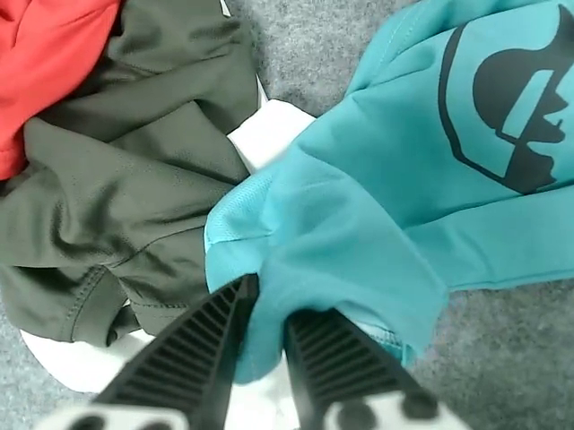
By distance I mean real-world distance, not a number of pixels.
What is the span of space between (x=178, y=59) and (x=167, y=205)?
80 mm

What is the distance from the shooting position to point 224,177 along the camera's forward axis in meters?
0.201

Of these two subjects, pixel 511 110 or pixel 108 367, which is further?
pixel 108 367

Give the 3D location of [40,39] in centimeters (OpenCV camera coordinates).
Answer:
(-12.1, -8.7, 19.9)

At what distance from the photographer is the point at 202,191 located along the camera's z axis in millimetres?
193

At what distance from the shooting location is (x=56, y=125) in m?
0.196

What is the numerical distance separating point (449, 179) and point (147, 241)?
0.494 feet

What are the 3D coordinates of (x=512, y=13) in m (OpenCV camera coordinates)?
(0.102, -0.091, 0.182)

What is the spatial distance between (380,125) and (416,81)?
26 millimetres

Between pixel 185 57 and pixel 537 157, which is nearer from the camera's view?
pixel 537 157

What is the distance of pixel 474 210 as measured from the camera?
0.186m

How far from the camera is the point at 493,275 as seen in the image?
188 mm

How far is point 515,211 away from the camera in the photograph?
7.24 inches

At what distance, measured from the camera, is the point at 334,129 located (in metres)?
0.180

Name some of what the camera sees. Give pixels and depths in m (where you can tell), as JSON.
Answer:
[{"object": "dark shirt", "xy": [134, 179], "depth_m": 0.185}, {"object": "white shirt", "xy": [269, 129], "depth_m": 0.207}, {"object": "teal shirt", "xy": [376, 207]}, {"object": "olive shirt", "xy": [117, 179], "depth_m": 0.183}]

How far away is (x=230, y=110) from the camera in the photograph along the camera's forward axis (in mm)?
217

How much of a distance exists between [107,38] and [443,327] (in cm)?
23.5

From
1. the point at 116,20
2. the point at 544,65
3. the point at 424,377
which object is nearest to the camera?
the point at 544,65
